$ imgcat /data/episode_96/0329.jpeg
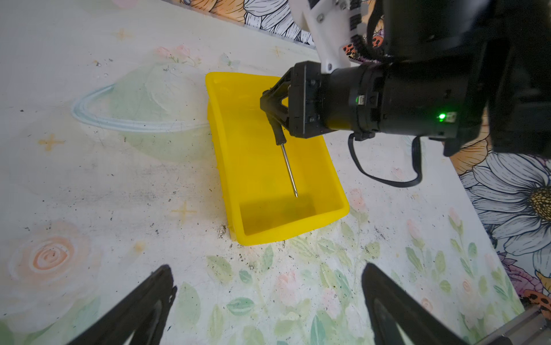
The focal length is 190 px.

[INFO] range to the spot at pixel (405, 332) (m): 0.07
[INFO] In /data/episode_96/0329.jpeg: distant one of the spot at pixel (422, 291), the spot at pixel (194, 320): spot at pixel (422, 291)
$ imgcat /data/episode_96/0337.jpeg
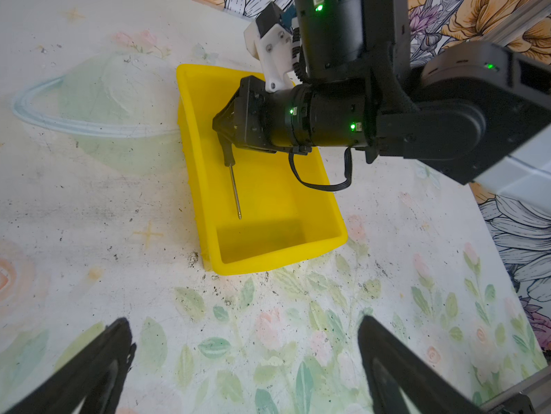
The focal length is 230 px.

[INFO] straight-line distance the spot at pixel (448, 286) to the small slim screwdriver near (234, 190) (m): 0.46
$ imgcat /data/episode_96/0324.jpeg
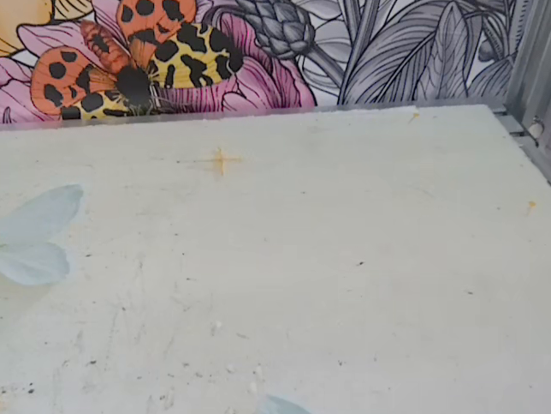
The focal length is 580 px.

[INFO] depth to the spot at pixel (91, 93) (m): 0.44
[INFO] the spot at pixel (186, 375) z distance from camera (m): 0.25
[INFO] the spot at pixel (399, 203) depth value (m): 0.34
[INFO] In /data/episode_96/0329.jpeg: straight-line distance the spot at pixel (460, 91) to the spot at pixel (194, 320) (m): 0.32
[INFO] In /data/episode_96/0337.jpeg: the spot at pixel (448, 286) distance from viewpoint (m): 0.50
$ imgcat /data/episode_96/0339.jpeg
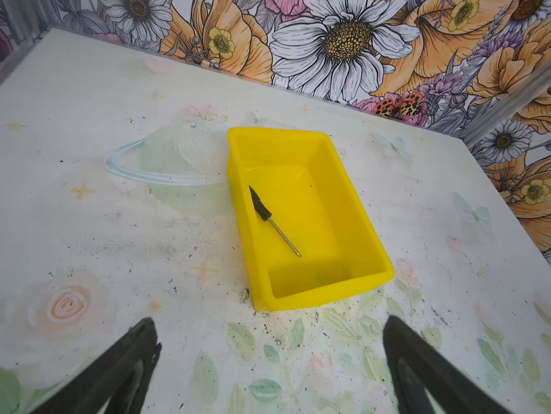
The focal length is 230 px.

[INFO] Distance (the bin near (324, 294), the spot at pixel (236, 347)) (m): 0.12
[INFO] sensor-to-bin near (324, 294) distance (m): 0.26
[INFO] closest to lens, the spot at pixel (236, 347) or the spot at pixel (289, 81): spot at pixel (236, 347)
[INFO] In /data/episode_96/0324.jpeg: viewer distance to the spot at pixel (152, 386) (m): 0.24
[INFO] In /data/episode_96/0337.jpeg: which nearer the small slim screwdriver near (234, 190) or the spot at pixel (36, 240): spot at pixel (36, 240)
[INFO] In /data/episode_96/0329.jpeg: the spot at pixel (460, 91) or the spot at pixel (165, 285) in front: spot at pixel (165, 285)
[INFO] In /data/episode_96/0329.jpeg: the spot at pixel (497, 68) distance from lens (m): 0.11
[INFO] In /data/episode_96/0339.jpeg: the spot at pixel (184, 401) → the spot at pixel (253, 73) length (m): 0.60
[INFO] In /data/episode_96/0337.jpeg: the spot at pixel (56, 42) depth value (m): 0.27
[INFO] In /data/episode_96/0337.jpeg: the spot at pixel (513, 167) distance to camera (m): 0.16
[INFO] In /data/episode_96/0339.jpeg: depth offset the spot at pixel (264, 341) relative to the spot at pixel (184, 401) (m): 0.05
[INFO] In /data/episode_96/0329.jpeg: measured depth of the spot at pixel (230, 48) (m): 0.44
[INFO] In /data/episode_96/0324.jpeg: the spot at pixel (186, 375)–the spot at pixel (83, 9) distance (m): 0.26
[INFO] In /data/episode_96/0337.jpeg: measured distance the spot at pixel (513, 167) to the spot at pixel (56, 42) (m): 0.49
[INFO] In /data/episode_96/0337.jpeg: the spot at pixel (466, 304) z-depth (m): 0.51
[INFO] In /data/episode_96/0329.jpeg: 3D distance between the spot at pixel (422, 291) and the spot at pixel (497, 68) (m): 0.43
